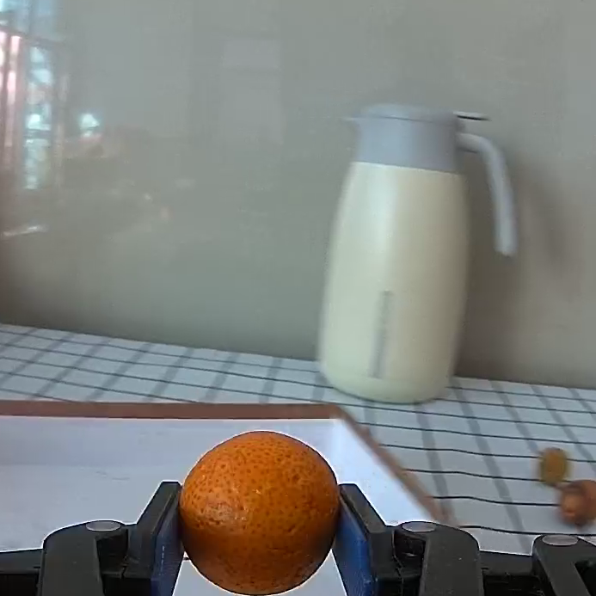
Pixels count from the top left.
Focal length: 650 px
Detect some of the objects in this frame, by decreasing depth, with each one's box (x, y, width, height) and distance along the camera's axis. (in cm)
- white thermos jug: [318, 104, 198, 298], 57.8 cm
- brown round fruit: [538, 447, 32, 40], 44.8 cm

